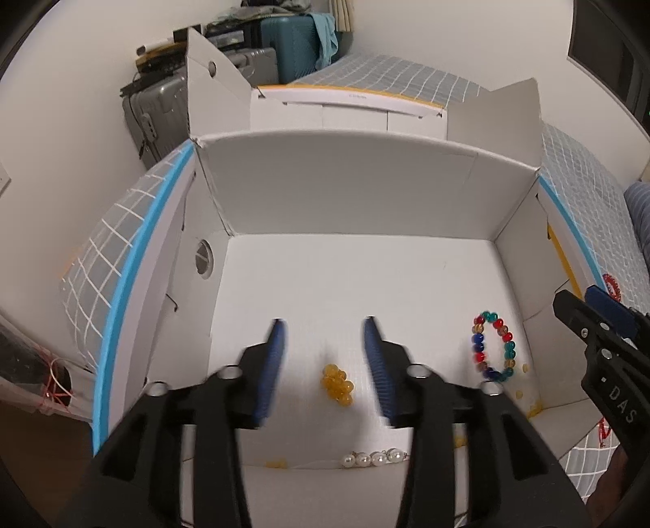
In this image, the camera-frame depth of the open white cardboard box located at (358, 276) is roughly 9.2 inches.
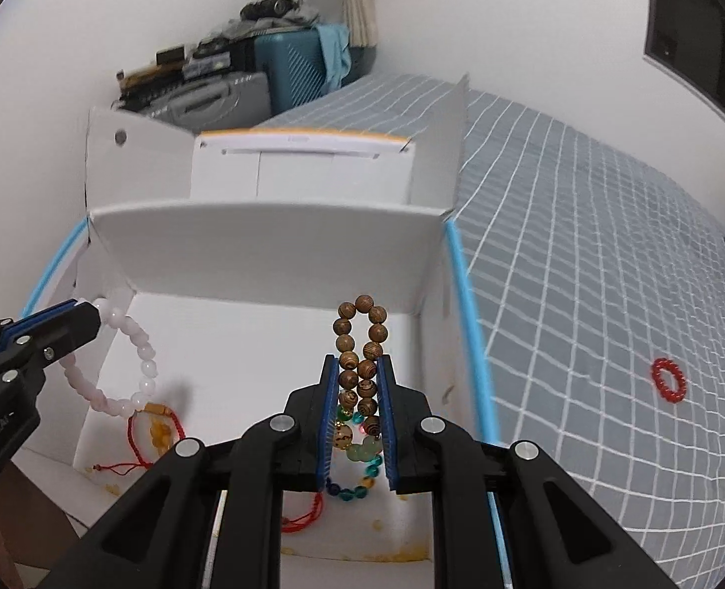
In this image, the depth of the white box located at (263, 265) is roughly 9.9 inches.
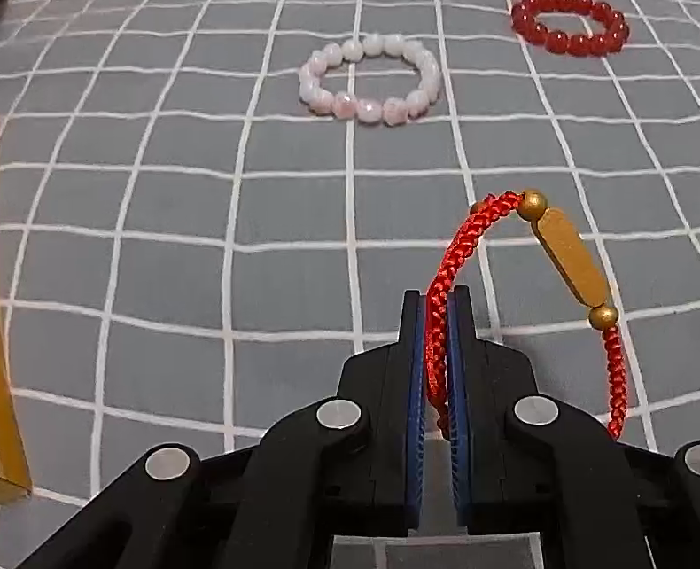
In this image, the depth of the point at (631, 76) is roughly 10.4 inches.
